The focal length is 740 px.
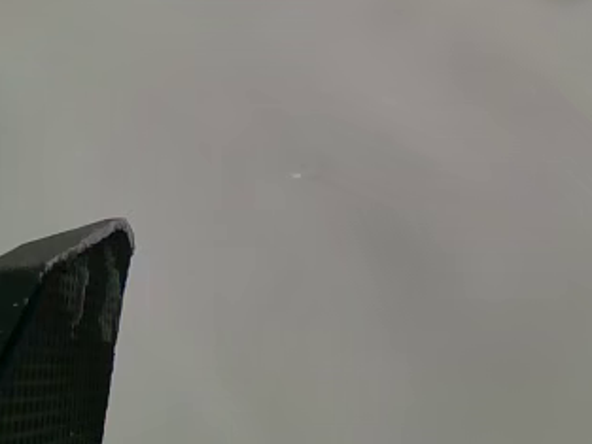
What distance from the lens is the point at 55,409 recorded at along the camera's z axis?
7.4 centimetres

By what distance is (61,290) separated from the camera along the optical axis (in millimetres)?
77

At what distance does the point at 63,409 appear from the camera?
0.08m

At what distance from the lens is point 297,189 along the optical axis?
239mm

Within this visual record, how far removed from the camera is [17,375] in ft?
0.22

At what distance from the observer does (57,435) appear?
74mm

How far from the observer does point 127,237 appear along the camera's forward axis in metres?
0.10
